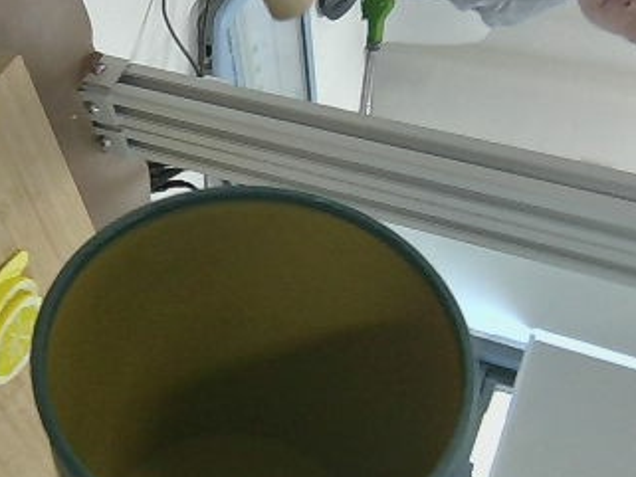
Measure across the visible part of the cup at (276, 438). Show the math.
Actual size ≈ 6.7 cm
Edges: (50, 438), (470, 438)
Size in pixels = 470 - 50 = 420 px
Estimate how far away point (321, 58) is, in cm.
133.6
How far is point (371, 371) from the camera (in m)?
0.185
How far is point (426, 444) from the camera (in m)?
0.171
